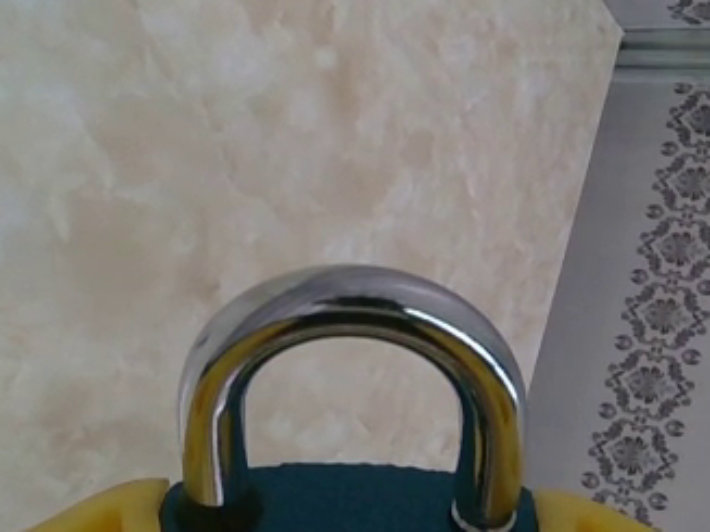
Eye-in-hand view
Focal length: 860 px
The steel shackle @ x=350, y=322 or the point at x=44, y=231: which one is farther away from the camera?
The point at x=44, y=231.
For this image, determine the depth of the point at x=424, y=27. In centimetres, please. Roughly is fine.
49 cm.
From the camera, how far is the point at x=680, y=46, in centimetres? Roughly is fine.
76 cm.
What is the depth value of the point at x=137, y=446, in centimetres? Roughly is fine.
37 cm.
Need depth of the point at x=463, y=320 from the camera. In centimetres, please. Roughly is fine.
8 cm.
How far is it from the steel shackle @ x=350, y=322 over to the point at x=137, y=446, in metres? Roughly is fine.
0.31 m.
